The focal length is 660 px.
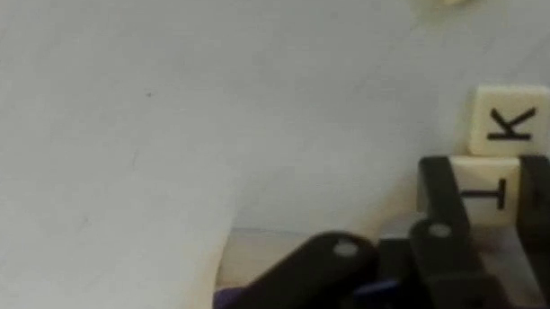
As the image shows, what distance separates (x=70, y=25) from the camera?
0.514 feet

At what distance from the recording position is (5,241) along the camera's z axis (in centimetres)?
18.7

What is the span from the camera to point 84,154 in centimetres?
17.3

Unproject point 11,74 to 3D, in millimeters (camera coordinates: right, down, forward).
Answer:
(-60, -19, 163)

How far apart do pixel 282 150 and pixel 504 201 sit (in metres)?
0.058

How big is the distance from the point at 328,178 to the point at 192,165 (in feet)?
0.113

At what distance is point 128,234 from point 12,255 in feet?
0.104

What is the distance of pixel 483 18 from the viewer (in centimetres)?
14.8

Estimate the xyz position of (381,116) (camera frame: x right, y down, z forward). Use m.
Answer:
(0.027, -0.010, 0.162)

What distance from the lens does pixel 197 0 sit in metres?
0.151

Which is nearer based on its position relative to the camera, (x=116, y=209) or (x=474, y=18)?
(x=474, y=18)

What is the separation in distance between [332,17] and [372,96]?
0.073 ft

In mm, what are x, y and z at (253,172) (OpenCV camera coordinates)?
(-5, 5, 172)

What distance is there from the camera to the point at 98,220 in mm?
182

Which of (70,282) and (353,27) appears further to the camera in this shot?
(70,282)

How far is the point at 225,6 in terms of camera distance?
152mm

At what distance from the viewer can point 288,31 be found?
6.04 inches

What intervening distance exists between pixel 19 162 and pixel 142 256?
39 millimetres

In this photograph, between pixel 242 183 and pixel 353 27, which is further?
pixel 242 183

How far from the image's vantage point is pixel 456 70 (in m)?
0.155
